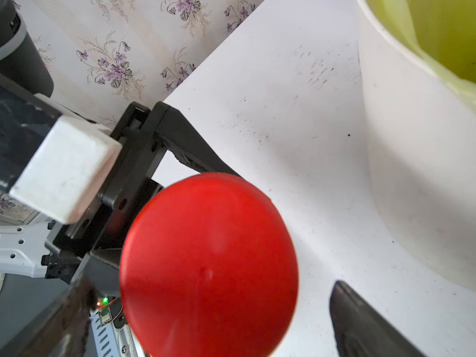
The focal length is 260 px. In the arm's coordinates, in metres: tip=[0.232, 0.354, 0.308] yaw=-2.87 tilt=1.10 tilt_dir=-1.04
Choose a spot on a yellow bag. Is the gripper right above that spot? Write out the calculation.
Yellow bag: pixel (471, 0)
Going straight down, the gripper lands at: (209, 295)
Gap right in the image: about 0.199 m
Gap up in the image: about 0.219 m
Image right, in the arm's axes = (cos(yaw), sin(yaw)) = (cos(-2.87), sin(-2.87)) = (-0.963, -0.268)
Image up, in the arm's axes = (-sin(yaw), cos(yaw)) = (0.268, -0.963)
Move = gap right * image right + gap up * image up = 0.199 * (-0.963, -0.268) + 0.219 * (0.268, -0.963) = (-0.133, -0.264) m
New position = tip + move = (0.232, 0.354) + (-0.133, -0.264) = (0.099, 0.090) m
Length of the move = sqrt((-0.133)^2 + (-0.264)^2) = 0.296 m
Lined up (within 0.02 m)? 0.296 >= 0.02, so no
